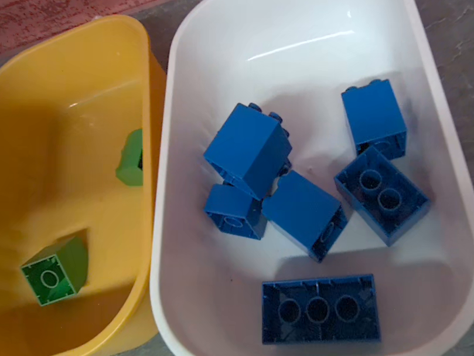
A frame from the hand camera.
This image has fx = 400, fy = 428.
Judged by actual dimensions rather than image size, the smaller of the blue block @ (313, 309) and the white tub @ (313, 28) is the blue block.
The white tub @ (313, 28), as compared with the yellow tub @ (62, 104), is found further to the right in the image.
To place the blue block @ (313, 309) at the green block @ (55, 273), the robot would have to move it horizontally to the left in the image.
